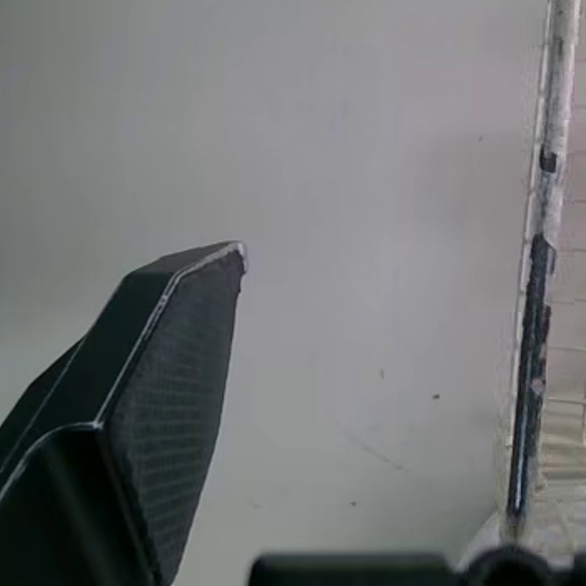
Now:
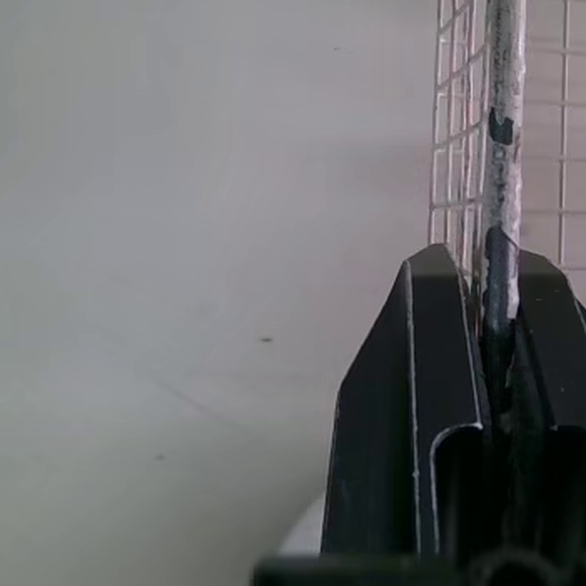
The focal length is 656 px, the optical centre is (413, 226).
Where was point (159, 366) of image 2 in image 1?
[347, 418]
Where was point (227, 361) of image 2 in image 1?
[404, 412]
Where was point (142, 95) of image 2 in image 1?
[319, 191]
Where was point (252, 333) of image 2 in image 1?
[423, 385]
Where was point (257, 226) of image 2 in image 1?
[421, 292]
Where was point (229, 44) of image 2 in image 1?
[385, 140]
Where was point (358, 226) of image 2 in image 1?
[508, 285]
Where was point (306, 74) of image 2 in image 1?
[451, 157]
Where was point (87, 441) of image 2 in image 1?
[293, 486]
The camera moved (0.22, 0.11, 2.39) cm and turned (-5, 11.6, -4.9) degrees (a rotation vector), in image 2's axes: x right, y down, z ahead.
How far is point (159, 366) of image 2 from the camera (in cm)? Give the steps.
Same point in image 1: (347, 418)
Lens distortion: small
Corrected for the turn = (347, 418) rotated by (5, -11.6, 4.9) degrees = (197, 352)
Parallax in x = 197 − 159 = 38 px
Pixels from centre = 197 − 413 = -216 px
Depth = (focal length × move right − pixels from centre × move ahead) ÷ parallax = (656 × 0.22 − (-216) × 2.39) ÷ 38 = (144.32 − (-516.24)) ÷ 38 = 660.56 ÷ 38 = 17.4 cm
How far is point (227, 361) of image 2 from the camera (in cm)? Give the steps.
Same point in image 1: (404, 412)
Lens distortion: small
Corrected for the turn = (404, 412) rotated by (5, -11.6, 4.9) degrees = (257, 348)
Parallax in x = 257 − 227 = 30 px
Pixels from centre = 257 − 413 = -156 px
Depth = (focal length × move right − pixels from centre × move ahead) ÷ parallax = (656 × 0.22 − (-156) × 2.39) ÷ 30 = (144.32 − (-372.84)) ÷ 30 = 517.16 ÷ 30 = 17.2 cm
